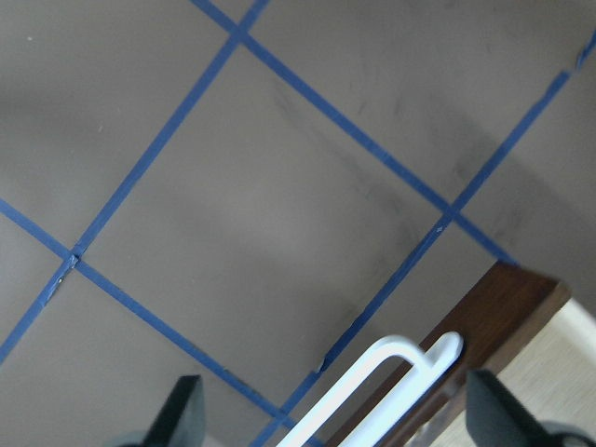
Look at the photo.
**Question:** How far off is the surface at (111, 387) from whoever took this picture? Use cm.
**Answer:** I'd estimate 40.2 centimeters.

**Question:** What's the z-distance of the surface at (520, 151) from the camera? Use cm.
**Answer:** 38.6 centimeters from the camera.

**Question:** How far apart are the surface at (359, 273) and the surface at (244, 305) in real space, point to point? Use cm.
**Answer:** Approximately 11.0 centimeters.

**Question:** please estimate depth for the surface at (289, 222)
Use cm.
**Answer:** 38.8 centimeters, roughly.

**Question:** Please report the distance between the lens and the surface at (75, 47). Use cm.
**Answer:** 36.5 centimeters.

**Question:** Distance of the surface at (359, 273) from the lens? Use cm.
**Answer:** Roughly 39.6 centimeters.

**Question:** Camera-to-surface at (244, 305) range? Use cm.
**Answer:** Roughly 39.6 centimeters from the viewpoint.

